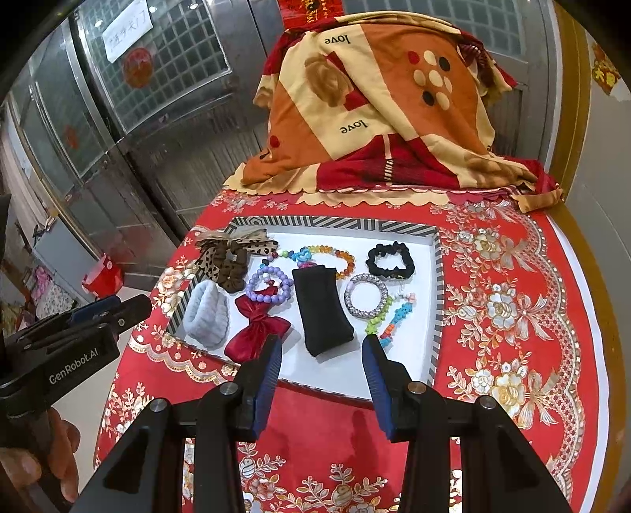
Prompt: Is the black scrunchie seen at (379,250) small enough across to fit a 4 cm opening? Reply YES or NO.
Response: NO

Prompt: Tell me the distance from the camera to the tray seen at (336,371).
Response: Looks like 25 cm.

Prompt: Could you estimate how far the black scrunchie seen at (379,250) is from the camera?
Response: I'd estimate 31 cm.

